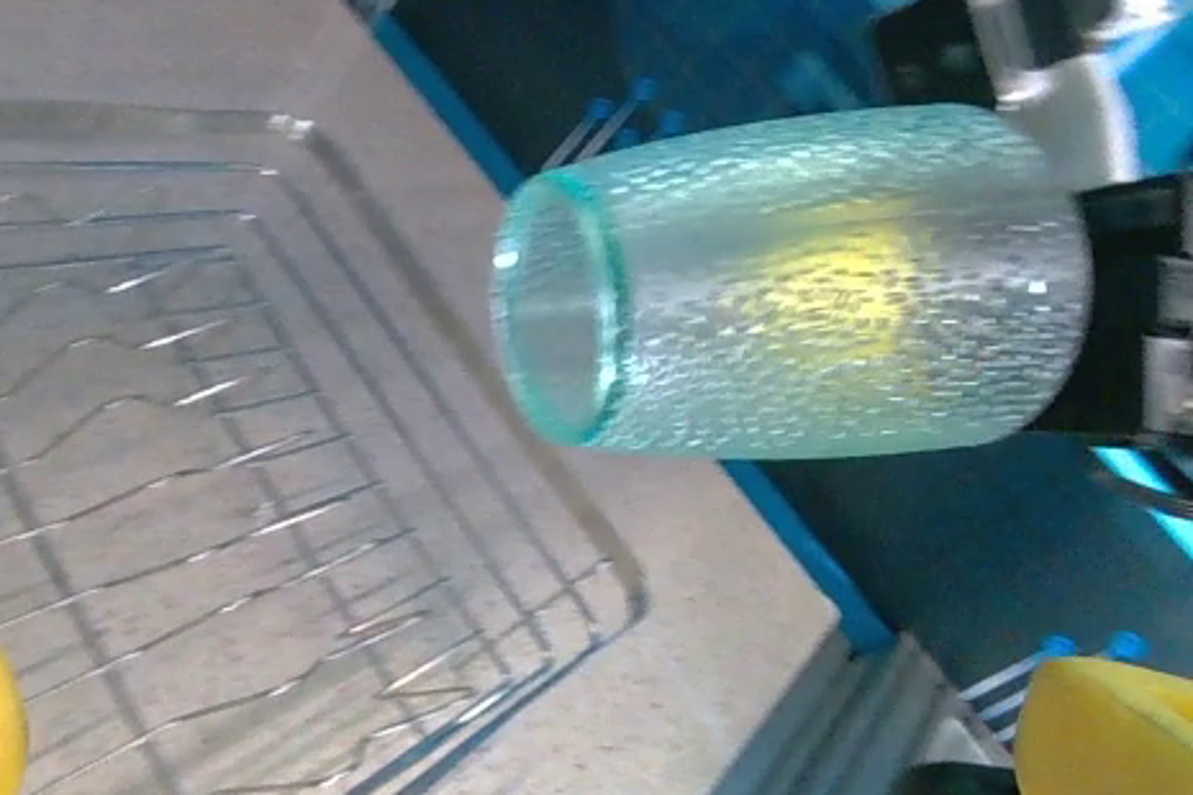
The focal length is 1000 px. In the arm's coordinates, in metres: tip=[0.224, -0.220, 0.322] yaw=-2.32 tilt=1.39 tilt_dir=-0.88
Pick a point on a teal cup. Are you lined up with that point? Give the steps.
Teal cup: pixel (809, 280)
Spot straight below the gripper: below the picture
Offset right in the picture ≈ 0.051 m
Offset up in the picture ≈ 0.092 m
Picture right, in the arm's axes = (cos(yaw), sin(yaw)) = (cos(-2.32), sin(-2.32)) = (-0.681, -0.732)
Picture up, in the arm's axes = (-sin(yaw), cos(yaw)) = (0.732, -0.681)
Move = offset right × picture right + offset up × picture up = 0.051 × (-0.681, -0.732) + 0.092 × (0.732, -0.681) = (0.033, -0.100) m
Target = tip + move = (0.224, -0.220) + (0.033, -0.100) = (0.257, -0.320) m
Distance to move = √(0.033² + (-0.100)²) = 0.105 m
Lined up (within 0.02 m)? 0.105 ≥ 0.02, so no
